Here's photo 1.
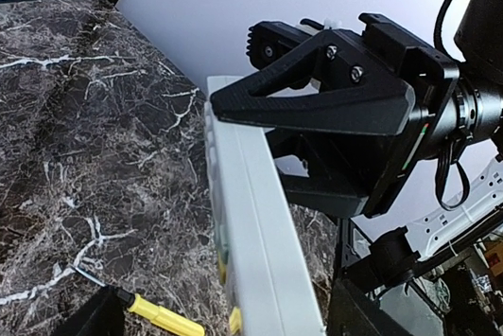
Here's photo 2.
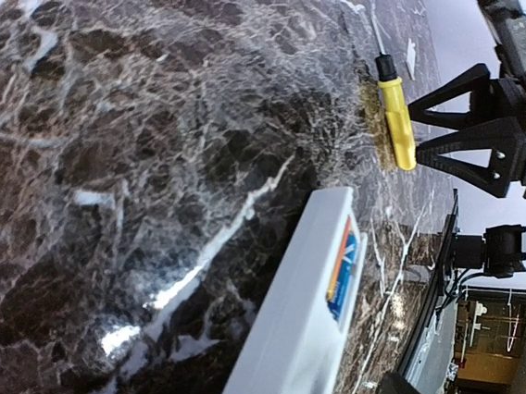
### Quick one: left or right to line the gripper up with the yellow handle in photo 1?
left

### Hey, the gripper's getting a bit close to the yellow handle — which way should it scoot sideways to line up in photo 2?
right

